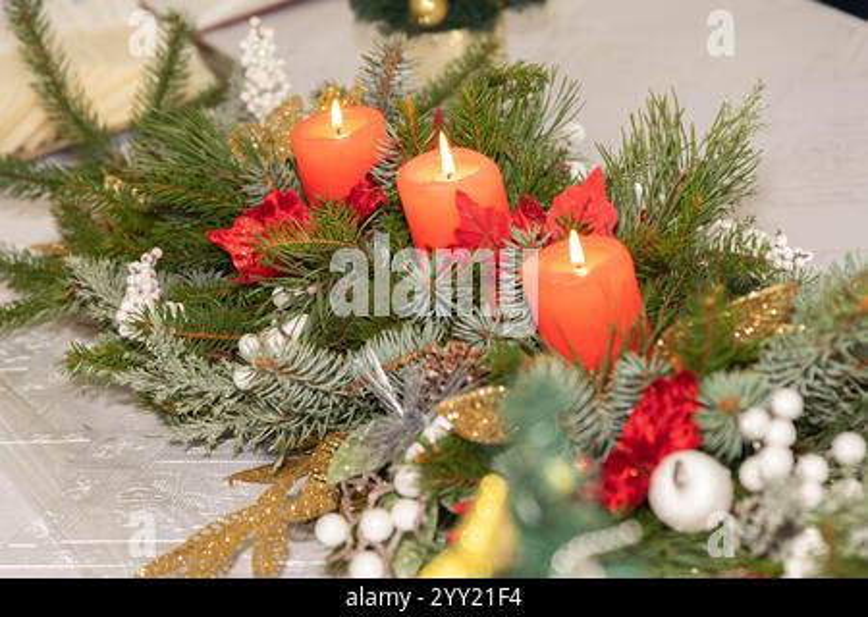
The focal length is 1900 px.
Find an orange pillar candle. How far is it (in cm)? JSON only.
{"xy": [583, 297], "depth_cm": 94.6}
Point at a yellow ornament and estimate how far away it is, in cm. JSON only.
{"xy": [479, 536], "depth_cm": 90.8}
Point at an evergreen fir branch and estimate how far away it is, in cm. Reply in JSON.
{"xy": [685, 201], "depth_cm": 104.1}
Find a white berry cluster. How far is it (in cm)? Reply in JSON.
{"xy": [382, 519], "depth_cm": 93.8}
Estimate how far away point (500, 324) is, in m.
1.006
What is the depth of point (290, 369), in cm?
99.9
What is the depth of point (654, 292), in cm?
101.6
